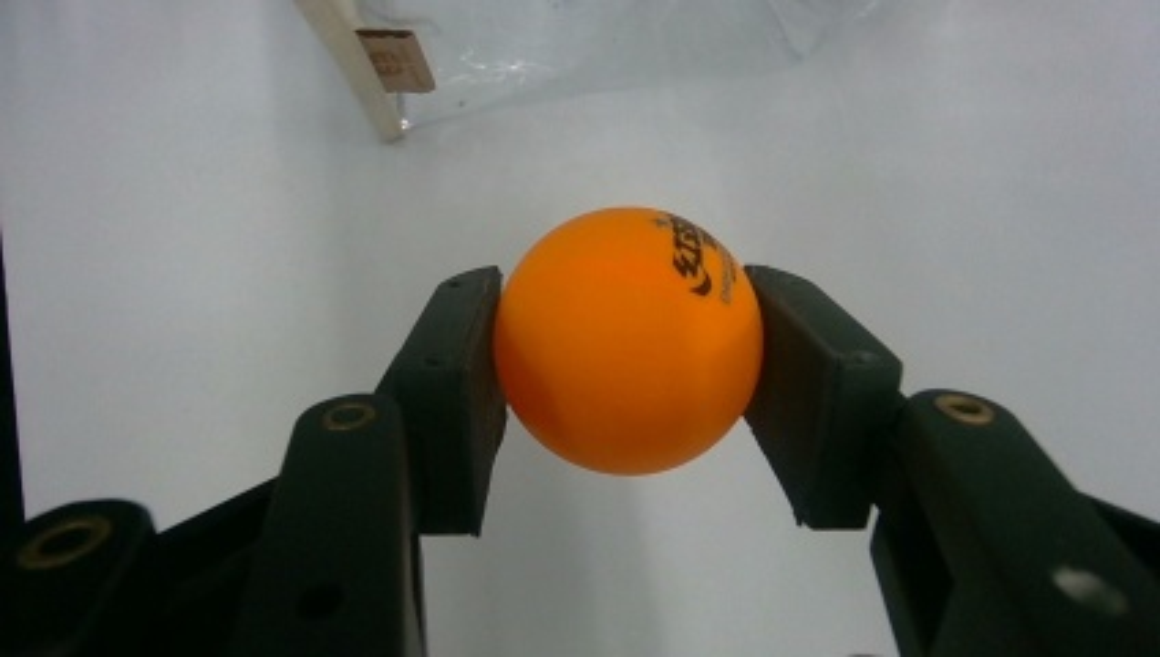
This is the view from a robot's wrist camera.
Q1. Packing a shelf left to right in the order shown in the photo, does the orange ball at (625, 346) go in after or before the small brown tag at (392, 47)?
A1. after

Q2. Which direction, right or left, is a sideways-moving arm going if it passes over the orange ball at (625, 346) before the small brown tag at (392, 47)?
A2. left

Q3. With one ping from a sonar on the camera, would it pick up the echo off the small brown tag at (392, 47) before the one off the orange ball at (625, 346)?
A3. no

Q4. Would the small brown tag at (392, 47) need a longer hook than the orange ball at (625, 346) to pull it in to the camera?
A4. yes

Q5. If a horizontal line sweeps up the photo from its bottom edge, which would it touch first, the small brown tag at (392, 47) or the orange ball at (625, 346)?
A5. the orange ball

